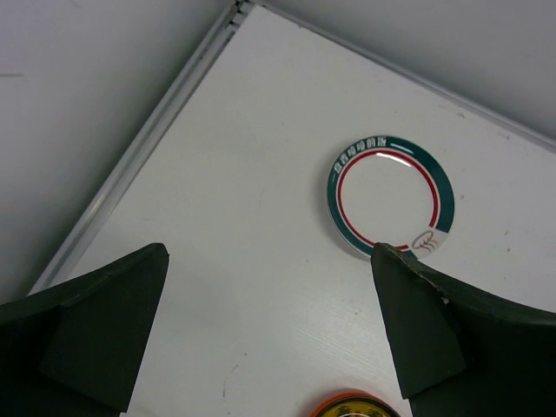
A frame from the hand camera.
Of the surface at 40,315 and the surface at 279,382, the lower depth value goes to the surface at 40,315.
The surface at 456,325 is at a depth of 7.8 cm.
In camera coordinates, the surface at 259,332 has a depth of 46.0 cm.
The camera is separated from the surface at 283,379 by 44.7 cm.
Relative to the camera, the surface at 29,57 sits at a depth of 38.2 cm.
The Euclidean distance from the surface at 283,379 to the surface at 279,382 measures 0.7 cm.
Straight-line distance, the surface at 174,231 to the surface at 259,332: 18.5 cm.
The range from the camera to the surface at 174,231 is 48.6 cm.
